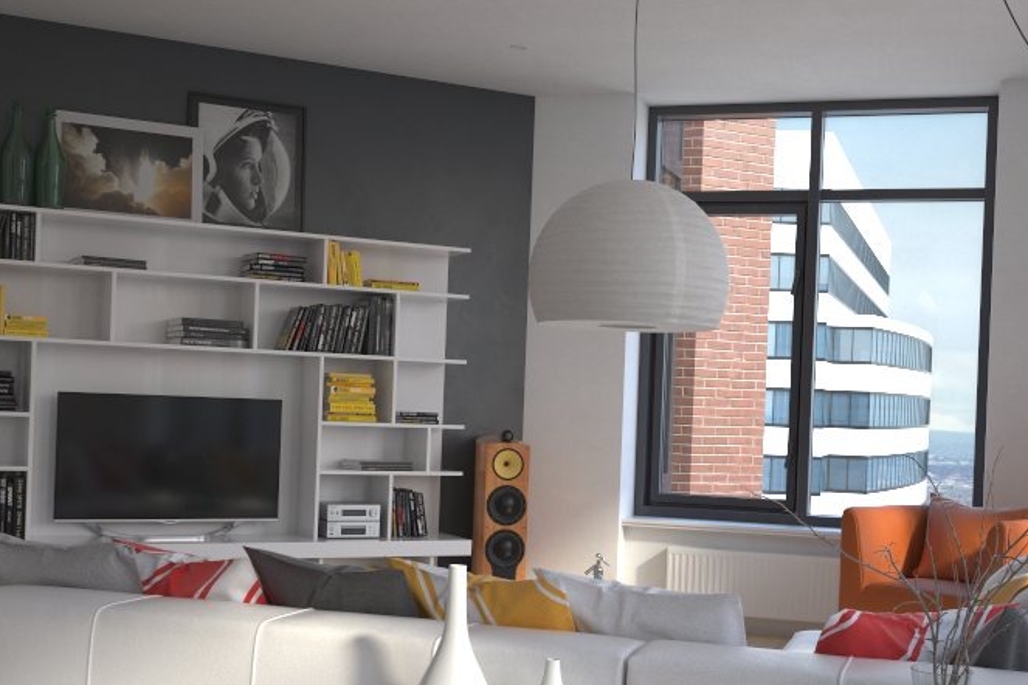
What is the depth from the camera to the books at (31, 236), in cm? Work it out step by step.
Edges: (32, 213), (30, 260)
Physical size across the line of sight ≈ 21.8 cm
Size in the image = √((32 - 30)² + (260 - 213)²) = 47 px
Focal length ≈ 1380 px
Distance = focal length · physical size / size in the image = 1380 · 21.8 / 47 = 640.1 cm
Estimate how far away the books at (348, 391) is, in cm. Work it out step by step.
Edges: (327, 391), (374, 393)
Physical size across the line of sight ≈ 25.1 cm
Size in the image = √((374 - 327)² + (393 - 391)²) = 47 px
Distance = focal length · physical size / size in the image = 1380 · 25.1 / 47 = 737.0 cm
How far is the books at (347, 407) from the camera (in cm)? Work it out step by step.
Edges: (325, 408), (375, 408)
Physical size across the line of sight ≈ 26.2 cm
Size in the image = 375 - 325 = 50 px
Distance = focal length · physical size / size in the image = 1380 · 26.2 / 50 = 723.1 cm
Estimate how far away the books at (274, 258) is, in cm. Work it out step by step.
Edges: (242, 256), (306, 262)
Physical size across the line of sight ≈ 32.8 cm
Size in the image = √((306 - 242)² + (262 - 256)²) = 64 px
Distance = focal length · physical size / size in the image = 1380 · 32.8 / 64 = 707.2 cm
